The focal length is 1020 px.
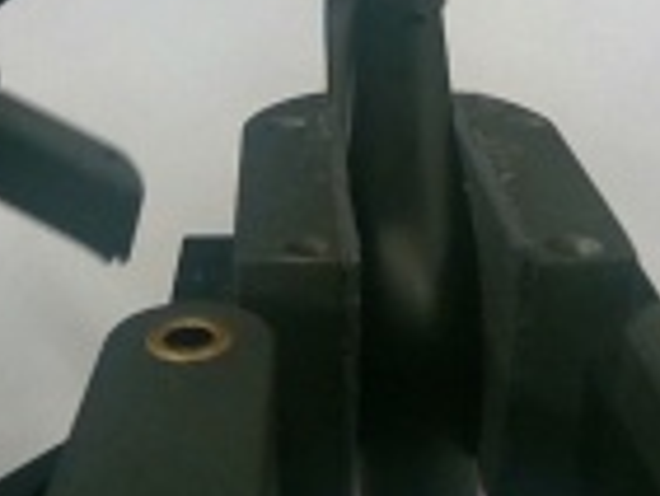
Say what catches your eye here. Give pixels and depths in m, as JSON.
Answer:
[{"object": "case", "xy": [404, 86], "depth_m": 0.107}]

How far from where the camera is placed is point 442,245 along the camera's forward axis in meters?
0.093

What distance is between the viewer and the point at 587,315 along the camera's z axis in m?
0.081

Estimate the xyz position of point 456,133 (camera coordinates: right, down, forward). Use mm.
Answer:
(13, -12, 104)

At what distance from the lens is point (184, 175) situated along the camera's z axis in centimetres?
38.6

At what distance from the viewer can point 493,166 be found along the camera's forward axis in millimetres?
95

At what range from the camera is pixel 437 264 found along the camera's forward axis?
0.092 m

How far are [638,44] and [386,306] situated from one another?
27.2 centimetres

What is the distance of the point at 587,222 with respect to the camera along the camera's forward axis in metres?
0.085

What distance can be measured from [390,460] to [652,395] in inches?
1.23

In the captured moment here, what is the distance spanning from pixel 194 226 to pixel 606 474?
0.971 feet

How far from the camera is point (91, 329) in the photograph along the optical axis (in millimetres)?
356

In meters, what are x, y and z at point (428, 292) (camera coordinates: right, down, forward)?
(0.009, 0.004, 0.091)

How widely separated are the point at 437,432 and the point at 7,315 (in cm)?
31.3

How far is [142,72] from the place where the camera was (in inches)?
17.23
